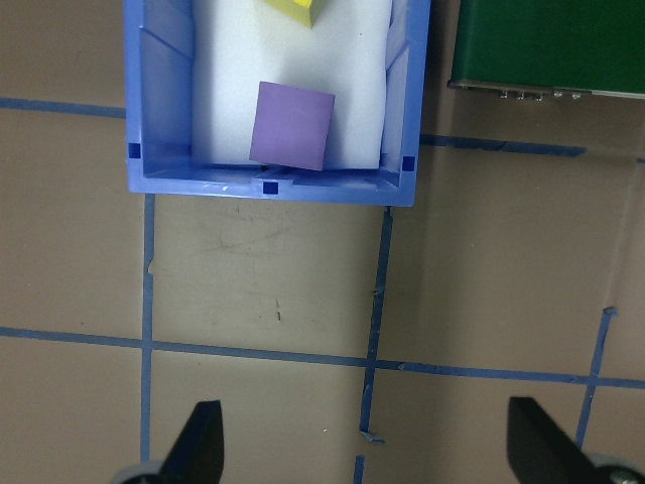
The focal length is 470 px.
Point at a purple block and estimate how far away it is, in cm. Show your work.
Pixel: (292, 115)
Edge pixels: (286, 165), (297, 88)
Size in pixels = √((297 − 286)² + (165 − 88)²) = 78 px
True size ≈ 6.0 cm
Distance from the camera = focal length × true size / size in pixels = 470 × 6.0 / 78 = 36.2 cm
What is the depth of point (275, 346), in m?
0.506
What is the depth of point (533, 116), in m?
0.451
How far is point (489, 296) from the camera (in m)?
0.490
